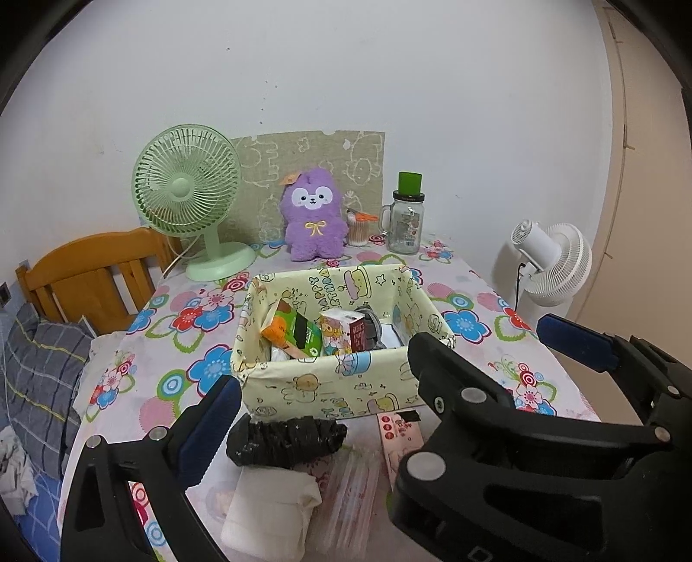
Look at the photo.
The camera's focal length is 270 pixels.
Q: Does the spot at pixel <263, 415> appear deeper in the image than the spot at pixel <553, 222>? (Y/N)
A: N
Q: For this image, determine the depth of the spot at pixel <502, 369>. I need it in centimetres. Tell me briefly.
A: Roughly 30.8 centimetres.
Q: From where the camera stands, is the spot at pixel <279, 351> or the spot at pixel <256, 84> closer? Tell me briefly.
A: Going with the spot at pixel <279, 351>.
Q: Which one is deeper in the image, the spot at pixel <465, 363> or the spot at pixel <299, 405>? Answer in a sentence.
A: The spot at pixel <299, 405> lies farther out.
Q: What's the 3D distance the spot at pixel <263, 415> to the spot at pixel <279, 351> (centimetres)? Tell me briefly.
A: approx 8.6 centimetres
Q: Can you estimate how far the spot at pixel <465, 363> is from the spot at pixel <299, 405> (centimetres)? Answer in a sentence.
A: I get 18.7 centimetres.
